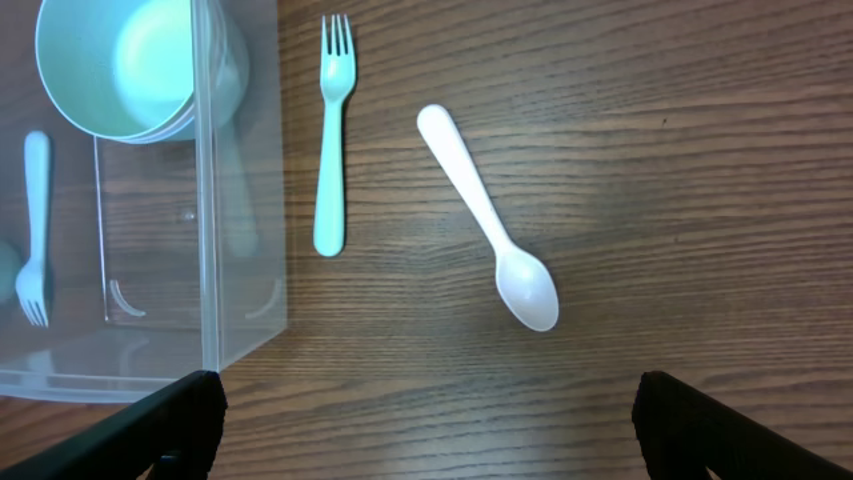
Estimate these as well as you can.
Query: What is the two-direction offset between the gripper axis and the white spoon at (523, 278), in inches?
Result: 2.4 to the right; 2.5 down
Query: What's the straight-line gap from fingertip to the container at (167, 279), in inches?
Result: 12.1
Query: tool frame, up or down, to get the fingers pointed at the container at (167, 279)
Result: down
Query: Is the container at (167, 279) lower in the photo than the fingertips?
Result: no
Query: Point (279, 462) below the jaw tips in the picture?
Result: yes
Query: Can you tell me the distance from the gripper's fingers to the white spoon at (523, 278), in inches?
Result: 7.3
